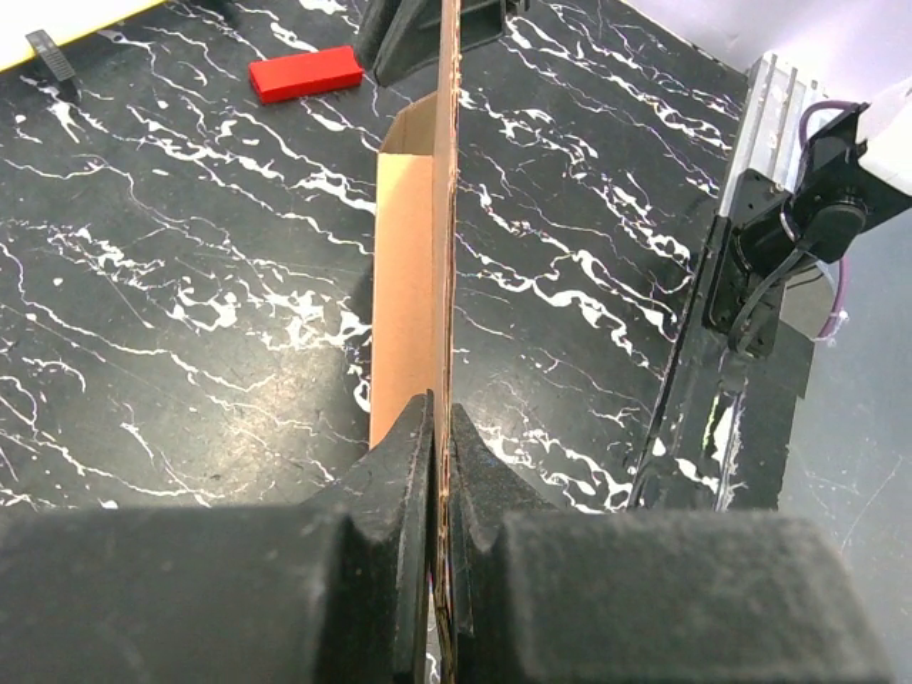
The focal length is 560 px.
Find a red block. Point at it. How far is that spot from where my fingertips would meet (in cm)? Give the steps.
Where the fingertips would meet: at (439, 416), depth: about 14.9 cm
Red block: at (289, 77), depth: about 43.3 cm
Forward = object depth - fingertip depth = 43.3 - 14.9 = 28.4 cm
Right of the fingertips: about -12.0 cm
Down from the fingertips: about -22.8 cm
Distance = sqrt(forward^2 + right^2 + down^2) = sqrt(28.4^2 + (-12.0)^2 + (-22.8)^2) = 38.3 cm
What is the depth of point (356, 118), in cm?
45.5
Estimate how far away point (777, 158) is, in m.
0.594
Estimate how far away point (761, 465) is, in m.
0.456
